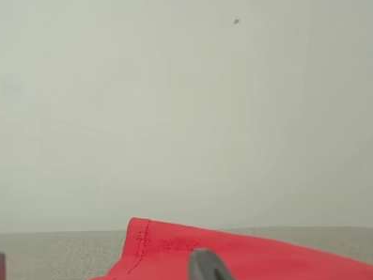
what depth is the spot at pixel (88, 160) at
(in inches) Answer: about 24.5 inches
distance camera the spot at pixel (317, 157)
(in inches) Answer: about 25.7 inches
What distance separates the spot at pixel (0, 110) from the camera, in inches? Answer: about 23.3 inches
So is the spot at pixel (267, 12) further from the camera than 30 inches, would you say? Answer: no
How much more remote from the camera is the spot at pixel (265, 154) than the spot at pixel (304, 273), in inches? Answer: about 14.1 inches
What's the depth to the spot at pixel (295, 165), in inches? Answer: about 25.7 inches
How far is the spot at pixel (88, 160) away from the spot at pixel (0, 110), in inches? Answer: about 5.3 inches
